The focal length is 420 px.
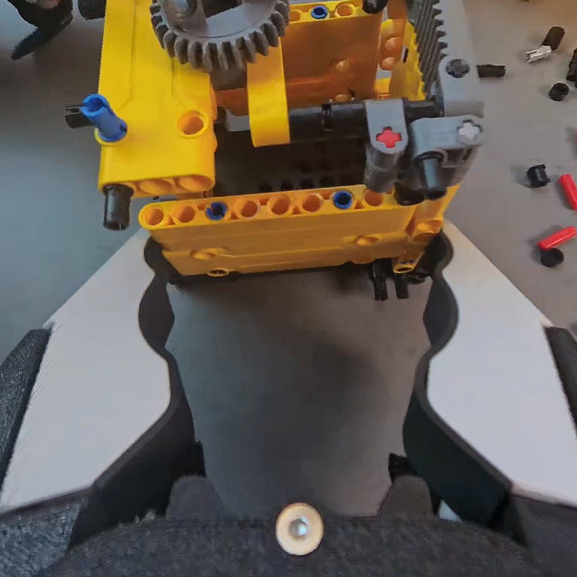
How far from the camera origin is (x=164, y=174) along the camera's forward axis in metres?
0.09

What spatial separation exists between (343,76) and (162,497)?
0.445ft

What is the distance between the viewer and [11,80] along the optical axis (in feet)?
0.70

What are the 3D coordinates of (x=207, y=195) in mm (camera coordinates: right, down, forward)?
(-25, -29, 126)

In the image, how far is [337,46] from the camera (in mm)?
130

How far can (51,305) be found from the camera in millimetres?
182

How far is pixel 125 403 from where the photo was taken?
0.244 feet

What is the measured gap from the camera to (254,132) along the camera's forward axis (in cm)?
9.1

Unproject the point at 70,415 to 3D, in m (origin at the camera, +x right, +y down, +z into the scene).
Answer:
(-0.036, 0.020, 0.073)

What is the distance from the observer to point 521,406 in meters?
0.07

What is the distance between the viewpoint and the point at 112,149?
92 millimetres

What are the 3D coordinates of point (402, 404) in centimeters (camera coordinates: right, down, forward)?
(4.3, 4.2, 16.0)

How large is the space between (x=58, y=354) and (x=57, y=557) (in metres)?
0.04

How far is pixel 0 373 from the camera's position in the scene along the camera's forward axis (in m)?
0.08
